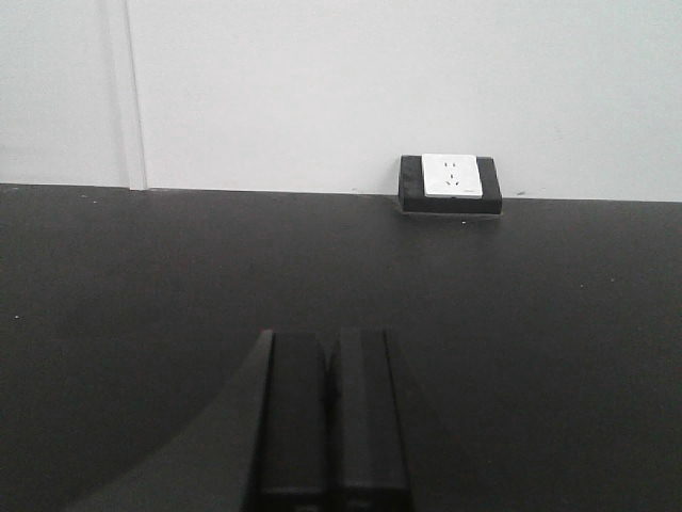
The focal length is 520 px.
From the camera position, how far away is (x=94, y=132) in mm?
839

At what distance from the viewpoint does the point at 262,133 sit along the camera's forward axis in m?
0.83

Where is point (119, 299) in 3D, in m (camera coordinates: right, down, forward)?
(-0.205, 0.065, 0.515)

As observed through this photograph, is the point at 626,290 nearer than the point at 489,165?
Yes

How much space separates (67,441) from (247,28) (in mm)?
613

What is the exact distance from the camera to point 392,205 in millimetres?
799

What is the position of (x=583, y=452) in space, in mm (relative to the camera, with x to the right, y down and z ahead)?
(164, 142, 341)

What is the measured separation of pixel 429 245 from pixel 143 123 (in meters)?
0.49

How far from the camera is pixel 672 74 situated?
762 millimetres

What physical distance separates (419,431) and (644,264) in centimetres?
64.6

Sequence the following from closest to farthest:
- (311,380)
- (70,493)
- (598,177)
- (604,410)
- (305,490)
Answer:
(305,490)
(311,380)
(70,493)
(604,410)
(598,177)

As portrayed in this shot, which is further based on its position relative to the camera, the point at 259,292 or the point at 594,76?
the point at 594,76

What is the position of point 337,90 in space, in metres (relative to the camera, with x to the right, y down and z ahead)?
(0.012, -0.217, 0.796)

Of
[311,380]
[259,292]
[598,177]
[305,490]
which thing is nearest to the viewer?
[305,490]

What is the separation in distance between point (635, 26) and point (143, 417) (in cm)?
79.3

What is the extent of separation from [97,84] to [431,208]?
1.778ft

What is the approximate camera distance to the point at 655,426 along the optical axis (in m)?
0.36

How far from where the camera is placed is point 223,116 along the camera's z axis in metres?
0.82

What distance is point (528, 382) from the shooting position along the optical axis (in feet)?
1.34

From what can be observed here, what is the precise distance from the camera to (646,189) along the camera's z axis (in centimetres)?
82.6

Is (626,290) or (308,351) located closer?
(308,351)

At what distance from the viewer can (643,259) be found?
0.63m

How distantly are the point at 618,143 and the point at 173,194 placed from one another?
0.69 metres
